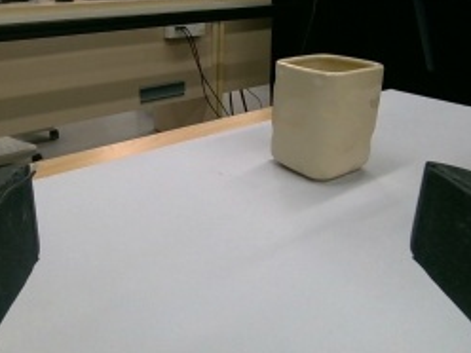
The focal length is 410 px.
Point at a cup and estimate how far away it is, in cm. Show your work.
Position in the image: (327, 84)
Opposite edges: (274, 110), (374, 123)
Size in the image = sqrt((374 - 274)**2 + (123 - 110)**2) = 101 px
Physical size ~ 9.4 cm
Depth = focal length * physical size / size in the image = 410 * 9.4 / 101 = 38.2 cm
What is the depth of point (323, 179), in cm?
39.5
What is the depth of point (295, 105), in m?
0.387
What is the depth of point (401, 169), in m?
0.422
